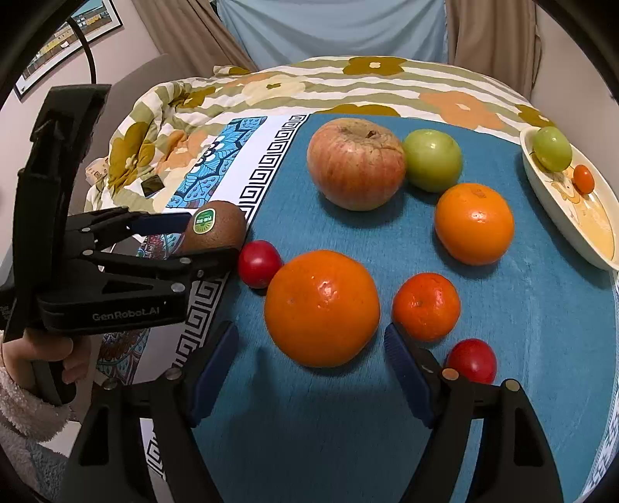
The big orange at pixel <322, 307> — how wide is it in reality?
About 5.6 centimeters
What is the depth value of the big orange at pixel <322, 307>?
About 9.9 centimeters
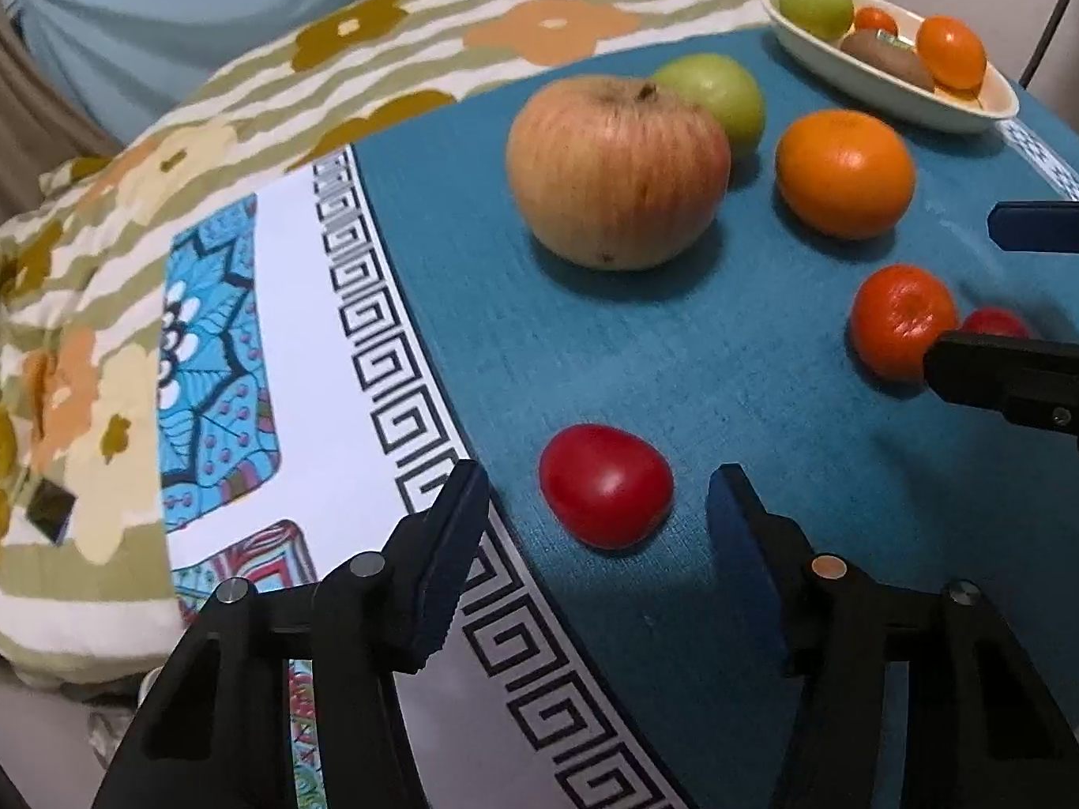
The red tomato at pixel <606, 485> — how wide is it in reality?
About 3.6 centimeters
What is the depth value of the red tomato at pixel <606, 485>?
About 11.2 centimeters
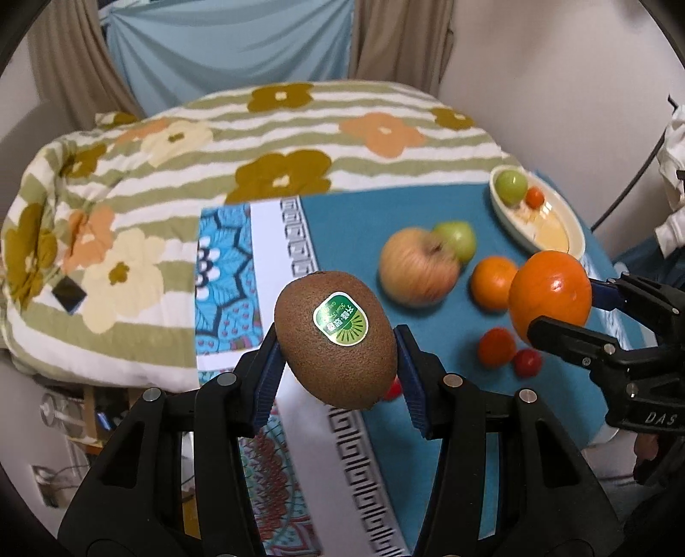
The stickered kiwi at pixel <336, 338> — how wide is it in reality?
About 4.4 centimeters
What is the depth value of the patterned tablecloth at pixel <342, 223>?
About 30.4 centimeters
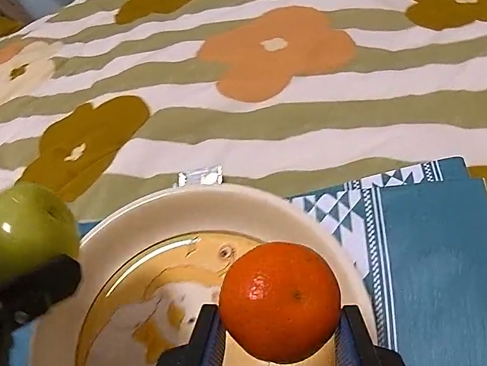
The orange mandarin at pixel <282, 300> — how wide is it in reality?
About 3.4 centimeters
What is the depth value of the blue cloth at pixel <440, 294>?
About 20.4 centimeters
